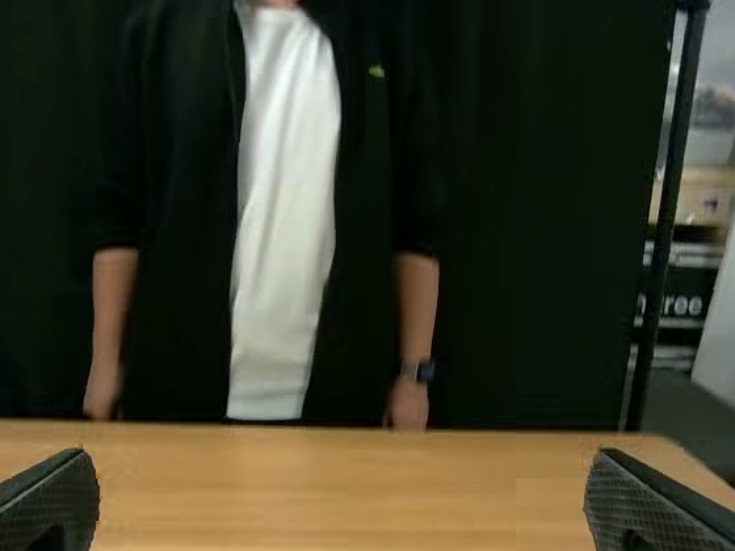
Which of the spot at pixel x=526, y=13 or the spot at pixel x=423, y=252 is the shorter distance from the camera?
Comparing the spot at pixel x=526, y=13 with the spot at pixel x=423, y=252, the nearer to the camera is the spot at pixel x=423, y=252.

Taking depth into account, what's the distance between the spot at pixel x=209, y=293 and the spot at pixel x=364, y=457?
In the real scene, the spot at pixel x=209, y=293 and the spot at pixel x=364, y=457 are separated by 306 mm, point to point.

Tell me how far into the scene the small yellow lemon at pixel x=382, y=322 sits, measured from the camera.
No small yellow lemon in view, so I can't say.

Point to a white shirt.
x=277, y=200

